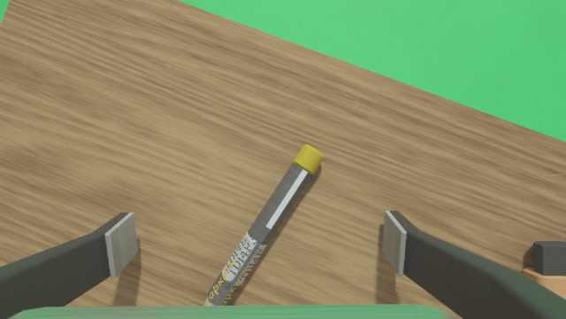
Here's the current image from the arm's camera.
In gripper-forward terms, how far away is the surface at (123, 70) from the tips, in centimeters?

Counting only the direction the gripper points, the surface at (123, 70) is ahead of the jaw tips by 2.8cm.

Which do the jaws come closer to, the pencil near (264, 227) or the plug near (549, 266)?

Checking the pencil near (264, 227) against the plug near (549, 266), the one nearer my gripper is the pencil.

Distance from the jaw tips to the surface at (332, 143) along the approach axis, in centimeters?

The remaining forward travel before the fingers are even with the surface at (332, 143) is 1.4cm.

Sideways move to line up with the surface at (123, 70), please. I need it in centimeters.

Measured left/right from the fingertips, the surface at (123, 70) sits 6.6cm to the left.

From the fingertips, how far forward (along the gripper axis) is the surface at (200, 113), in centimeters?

The fingertips would draw level with the surface at (200, 113) after a forward move of 2.1cm.

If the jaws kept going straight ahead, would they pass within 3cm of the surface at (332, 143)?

No

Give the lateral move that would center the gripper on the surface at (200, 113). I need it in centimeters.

The lateral shift required before the jaws line up with the surface at (200, 113) is 2.9cm to the left.

